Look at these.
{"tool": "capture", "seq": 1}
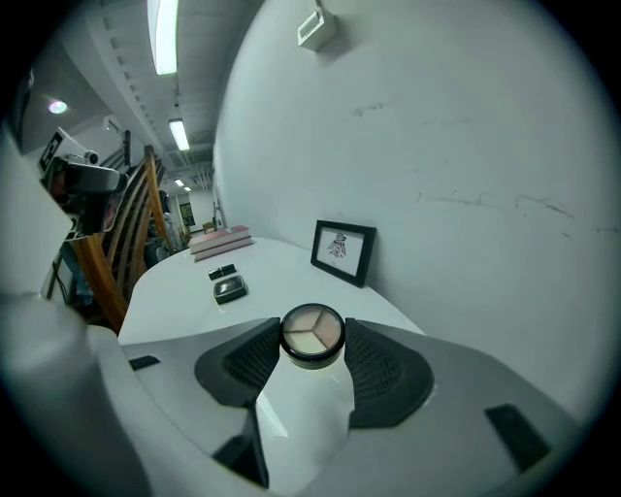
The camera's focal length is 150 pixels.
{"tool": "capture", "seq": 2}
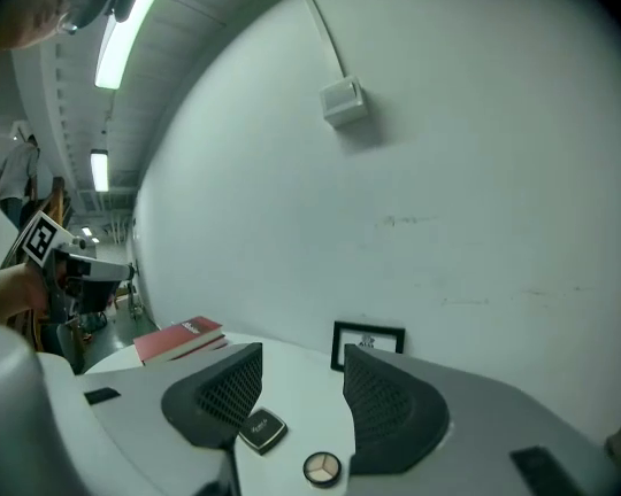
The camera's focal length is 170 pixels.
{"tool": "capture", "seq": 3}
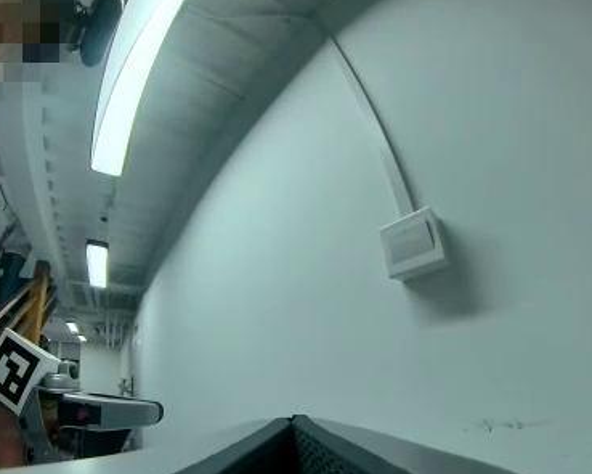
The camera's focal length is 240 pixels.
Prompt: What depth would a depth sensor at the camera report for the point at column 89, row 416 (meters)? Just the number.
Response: 0.143

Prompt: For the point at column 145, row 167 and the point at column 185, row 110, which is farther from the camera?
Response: point at column 145, row 167

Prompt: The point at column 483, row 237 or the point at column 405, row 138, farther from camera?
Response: point at column 405, row 138

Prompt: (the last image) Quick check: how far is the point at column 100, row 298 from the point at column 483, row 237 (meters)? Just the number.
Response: 4.399

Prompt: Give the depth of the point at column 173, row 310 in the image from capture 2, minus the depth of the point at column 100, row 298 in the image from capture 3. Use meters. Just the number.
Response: -1.896

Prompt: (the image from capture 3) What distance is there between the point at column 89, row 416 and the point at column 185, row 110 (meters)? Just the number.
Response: 1.612

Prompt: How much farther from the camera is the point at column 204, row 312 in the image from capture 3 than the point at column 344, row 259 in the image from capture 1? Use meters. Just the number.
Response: 0.683

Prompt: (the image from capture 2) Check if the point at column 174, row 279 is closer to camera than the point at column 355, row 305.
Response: No.

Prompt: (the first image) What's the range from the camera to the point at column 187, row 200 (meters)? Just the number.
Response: 3.722

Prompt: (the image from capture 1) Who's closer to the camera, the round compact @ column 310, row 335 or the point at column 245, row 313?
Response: round compact @ column 310, row 335

